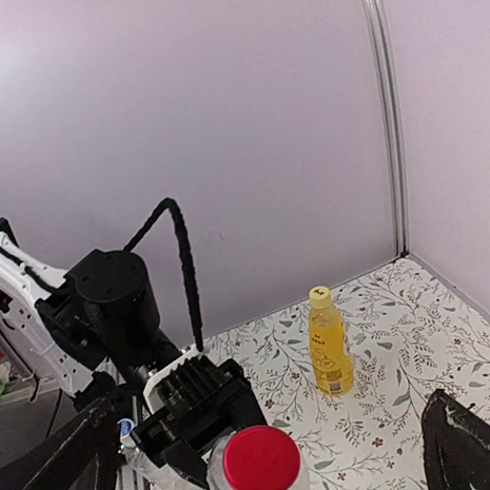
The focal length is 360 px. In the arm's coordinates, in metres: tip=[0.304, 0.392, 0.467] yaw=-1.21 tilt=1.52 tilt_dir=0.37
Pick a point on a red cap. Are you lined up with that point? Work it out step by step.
Red cap: pixel (260, 458)
Where the gripper would land if lowered straight down: (298, 477)
Gap right in the image ≈ -0.013 m
Gap up in the image ≈ 0.007 m
Image right, in the arm's axes = (cos(yaw), sin(yaw)) = (cos(-1.21), sin(-1.21)) = (0.353, -0.936)
Image up, in the arm's axes = (-sin(yaw), cos(yaw)) = (0.936, 0.353)
Move = gap right · image right + gap up · image up = -0.013 · (0.353, -0.936) + 0.007 · (0.936, 0.353) = (0.002, 0.015) m
New position = tip + move = (0.304, 0.392) + (0.002, 0.015) = (0.306, 0.407) m
Distance to move = √(0.002² + 0.015²) = 0.015 m
Lined up (within 0.02 m)? 0.015 < 0.02, so yes
